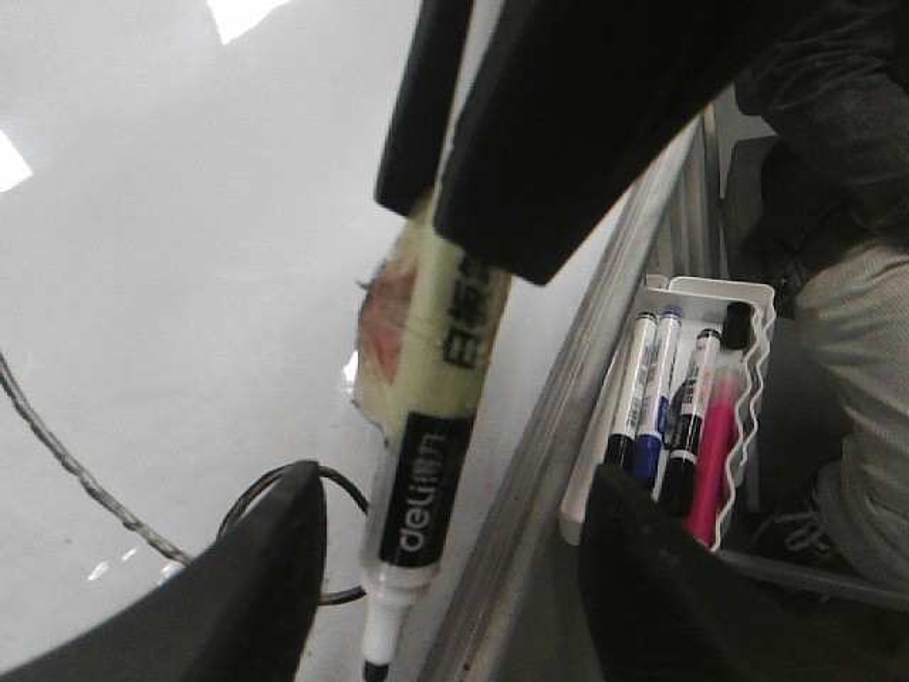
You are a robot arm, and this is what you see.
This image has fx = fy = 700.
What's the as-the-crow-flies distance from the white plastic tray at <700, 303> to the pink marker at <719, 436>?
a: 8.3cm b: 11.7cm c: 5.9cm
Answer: b: 11.7cm
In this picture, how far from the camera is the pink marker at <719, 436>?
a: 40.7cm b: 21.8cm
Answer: a: 40.7cm
